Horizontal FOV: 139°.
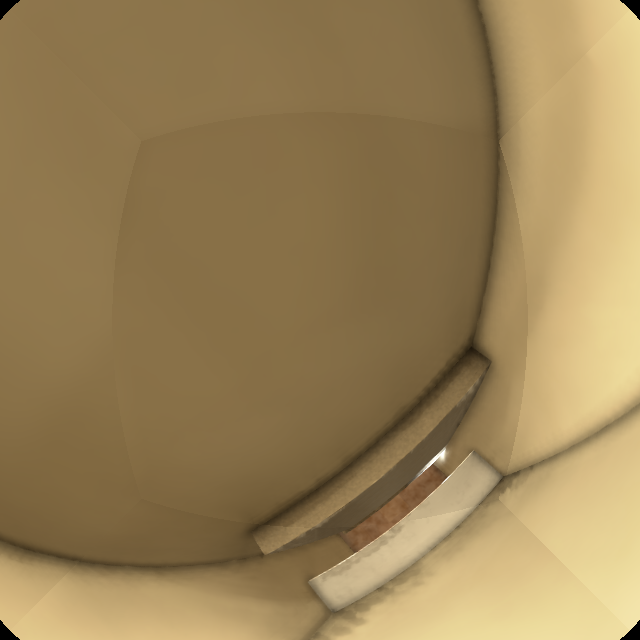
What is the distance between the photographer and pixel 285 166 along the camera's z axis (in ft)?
0.29

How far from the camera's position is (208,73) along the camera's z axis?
54 millimetres

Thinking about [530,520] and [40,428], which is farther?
[530,520]

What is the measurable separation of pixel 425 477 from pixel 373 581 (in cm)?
80.0

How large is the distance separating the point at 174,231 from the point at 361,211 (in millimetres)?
86

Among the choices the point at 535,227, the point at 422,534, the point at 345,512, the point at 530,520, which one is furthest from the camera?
the point at 422,534

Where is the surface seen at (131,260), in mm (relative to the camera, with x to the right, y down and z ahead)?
(-66, -21, 74)

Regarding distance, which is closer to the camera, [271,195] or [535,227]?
[271,195]

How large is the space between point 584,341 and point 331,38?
1.110 ft

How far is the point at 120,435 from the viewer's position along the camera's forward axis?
10.3cm

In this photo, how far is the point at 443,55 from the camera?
87mm

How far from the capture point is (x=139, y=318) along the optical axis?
86 millimetres

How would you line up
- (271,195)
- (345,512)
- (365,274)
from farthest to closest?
(345,512), (365,274), (271,195)

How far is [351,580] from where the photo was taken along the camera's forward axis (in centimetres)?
47.7

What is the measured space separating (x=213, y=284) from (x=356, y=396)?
0.17 m

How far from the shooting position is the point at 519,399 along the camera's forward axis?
34.0 centimetres

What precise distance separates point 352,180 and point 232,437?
6.50 inches

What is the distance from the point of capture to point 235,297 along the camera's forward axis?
0.354 ft

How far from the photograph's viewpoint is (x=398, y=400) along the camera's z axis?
0.976ft

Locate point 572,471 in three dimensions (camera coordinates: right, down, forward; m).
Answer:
(0.343, 0.206, 0.197)

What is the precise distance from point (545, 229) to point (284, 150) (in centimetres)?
24.0

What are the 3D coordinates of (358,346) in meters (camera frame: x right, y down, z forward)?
(0.027, 0.018, 0.182)
